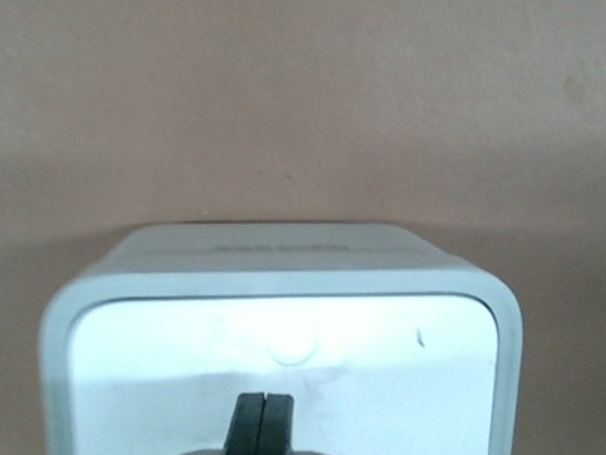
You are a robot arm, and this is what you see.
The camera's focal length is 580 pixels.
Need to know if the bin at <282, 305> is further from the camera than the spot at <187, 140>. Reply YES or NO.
NO.
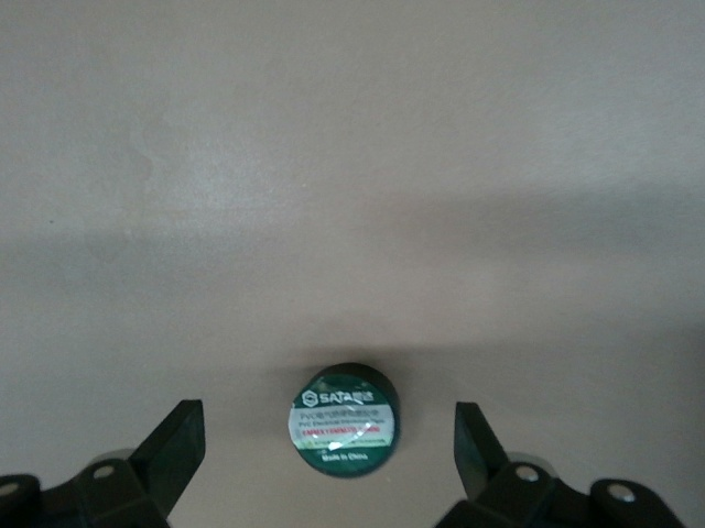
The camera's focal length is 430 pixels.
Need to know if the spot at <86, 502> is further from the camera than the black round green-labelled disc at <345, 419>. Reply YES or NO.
NO.
